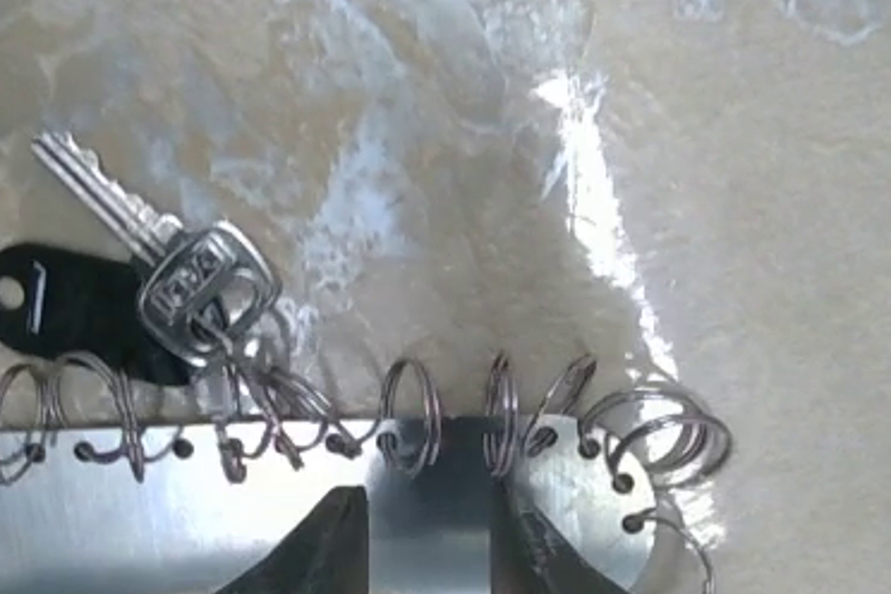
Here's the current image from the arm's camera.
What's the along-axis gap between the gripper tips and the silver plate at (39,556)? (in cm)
1.6 centimetres or so.

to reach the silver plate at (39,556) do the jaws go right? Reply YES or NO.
NO

